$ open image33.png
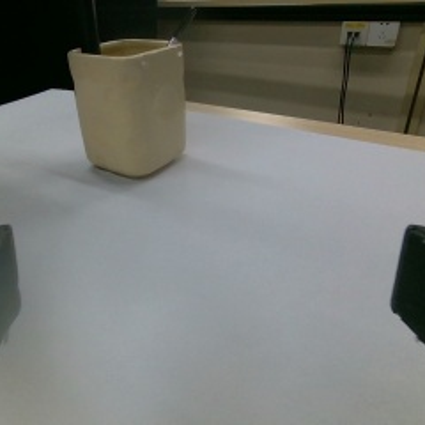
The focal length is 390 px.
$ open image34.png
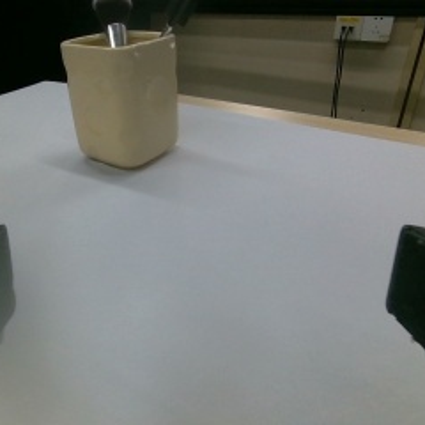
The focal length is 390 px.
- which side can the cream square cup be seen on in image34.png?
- Left.
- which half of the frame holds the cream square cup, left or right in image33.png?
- Left.
